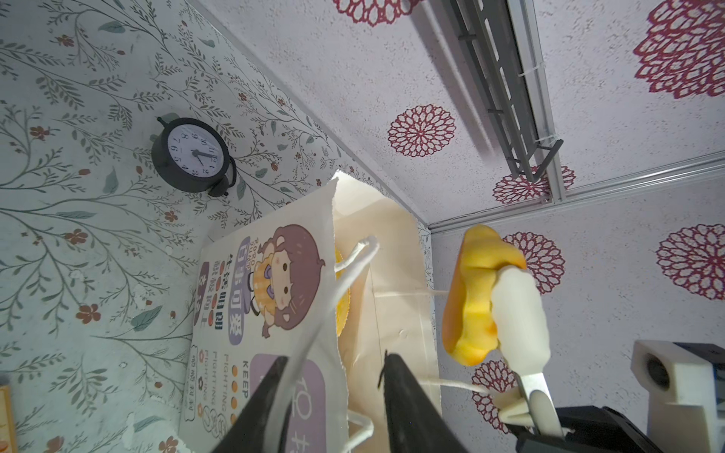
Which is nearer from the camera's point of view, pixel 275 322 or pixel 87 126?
pixel 275 322

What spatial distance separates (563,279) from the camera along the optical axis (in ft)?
2.412

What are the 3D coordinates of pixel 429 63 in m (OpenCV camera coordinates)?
(0.180, -0.308, 0.515)

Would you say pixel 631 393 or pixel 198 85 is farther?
pixel 631 393

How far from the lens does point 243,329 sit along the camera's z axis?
0.218m

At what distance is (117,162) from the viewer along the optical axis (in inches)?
11.98

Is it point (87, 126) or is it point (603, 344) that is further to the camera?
point (603, 344)

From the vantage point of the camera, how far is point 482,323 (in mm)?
164

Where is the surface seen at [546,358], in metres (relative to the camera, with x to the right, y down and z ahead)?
(0.146, 0.089, 0.179)

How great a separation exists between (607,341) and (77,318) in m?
1.027

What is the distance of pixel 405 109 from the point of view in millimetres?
613

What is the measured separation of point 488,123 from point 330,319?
657mm

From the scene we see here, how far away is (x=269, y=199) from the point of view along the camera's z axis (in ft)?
1.512

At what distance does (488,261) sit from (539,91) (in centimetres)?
52.6

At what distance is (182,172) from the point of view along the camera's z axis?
0.319m

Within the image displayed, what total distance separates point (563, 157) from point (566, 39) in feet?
1.081

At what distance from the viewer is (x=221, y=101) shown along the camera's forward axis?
0.431 meters

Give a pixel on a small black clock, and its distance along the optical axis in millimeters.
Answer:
[193, 155], 339 millimeters
